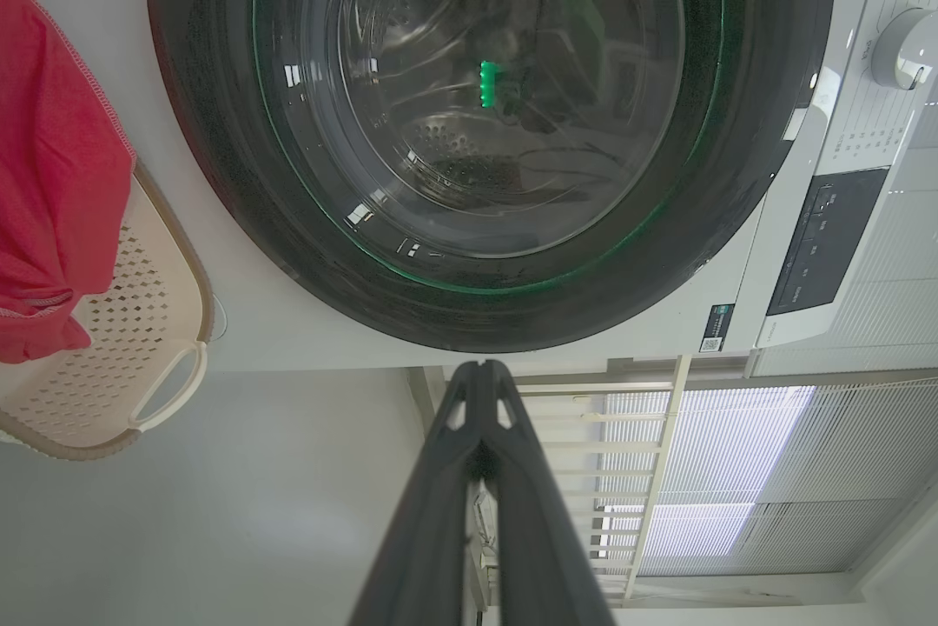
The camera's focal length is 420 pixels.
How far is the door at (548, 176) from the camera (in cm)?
34.0
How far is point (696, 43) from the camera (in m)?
0.310
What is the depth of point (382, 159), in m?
0.411
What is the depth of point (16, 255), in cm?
28.6
